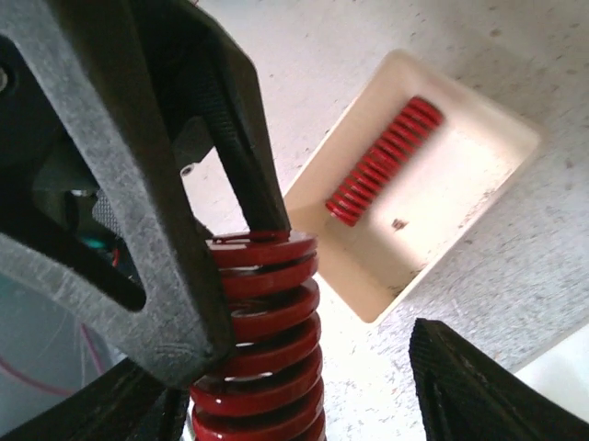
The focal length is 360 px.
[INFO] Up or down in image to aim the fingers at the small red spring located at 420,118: up
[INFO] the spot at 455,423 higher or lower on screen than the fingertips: lower
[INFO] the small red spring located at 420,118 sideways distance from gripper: right: 8.7 cm
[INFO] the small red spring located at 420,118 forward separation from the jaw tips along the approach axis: 19.1 cm
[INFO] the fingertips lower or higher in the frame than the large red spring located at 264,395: higher
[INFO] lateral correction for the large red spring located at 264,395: left: 0.6 cm
